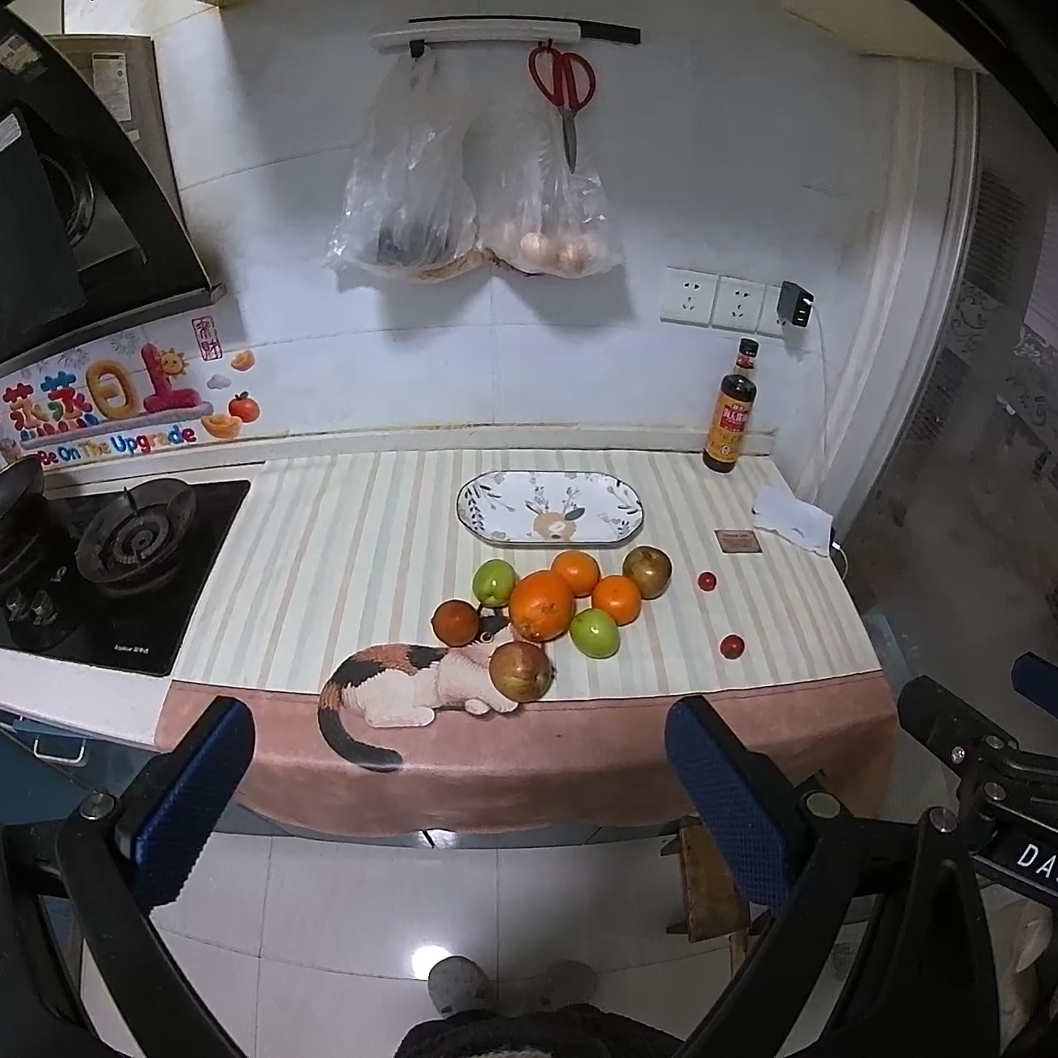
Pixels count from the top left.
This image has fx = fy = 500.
- Suppose this photo were printed on window glass so it reads correctly from indoors. Seen from outdoors, is the green apple at 493,582 to the left or right of the sauce bottle at 737,391?
- Right.
- If the robot grabbed the green apple at 493,582 when it meant to grab the sauce bottle at 737,391, did it err to the left or right?
- Left.
